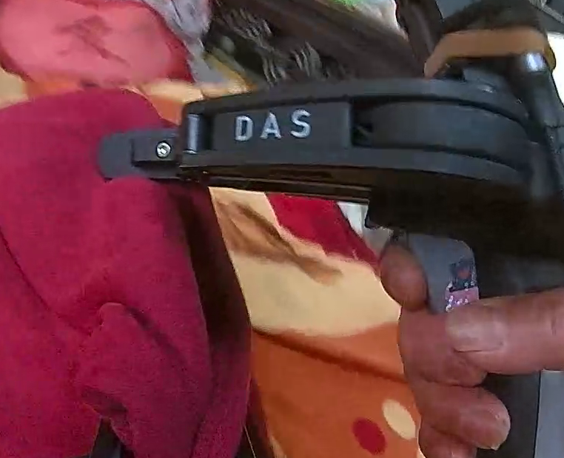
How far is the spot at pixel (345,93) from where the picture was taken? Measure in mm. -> 88 millimetres
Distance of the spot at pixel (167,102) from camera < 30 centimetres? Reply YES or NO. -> NO
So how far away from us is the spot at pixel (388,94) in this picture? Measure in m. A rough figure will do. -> 0.09 metres
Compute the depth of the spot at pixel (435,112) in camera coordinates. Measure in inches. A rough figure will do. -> 3 inches
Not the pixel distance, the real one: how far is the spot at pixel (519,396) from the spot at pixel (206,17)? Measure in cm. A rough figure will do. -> 113 centimetres
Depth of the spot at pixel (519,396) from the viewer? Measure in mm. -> 111 millimetres
